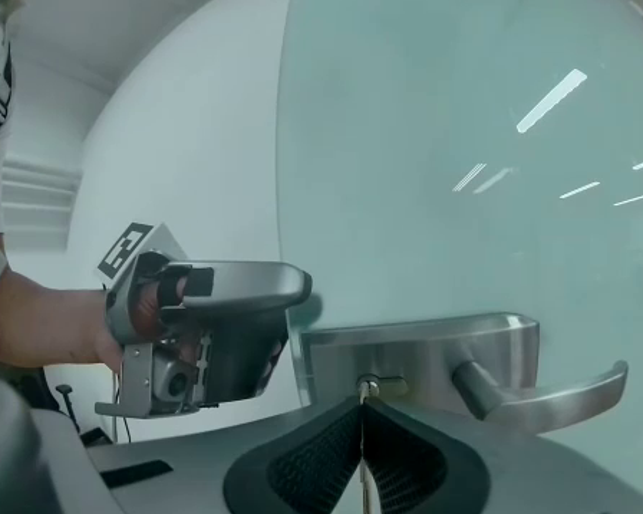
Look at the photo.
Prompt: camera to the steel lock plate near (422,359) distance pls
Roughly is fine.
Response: 12 cm

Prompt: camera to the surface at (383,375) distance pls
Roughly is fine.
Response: 13 cm

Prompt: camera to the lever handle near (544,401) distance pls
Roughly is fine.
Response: 5 cm

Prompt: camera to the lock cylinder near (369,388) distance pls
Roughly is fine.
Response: 13 cm

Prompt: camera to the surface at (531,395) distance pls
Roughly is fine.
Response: 6 cm

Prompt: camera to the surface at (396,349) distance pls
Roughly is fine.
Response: 12 cm

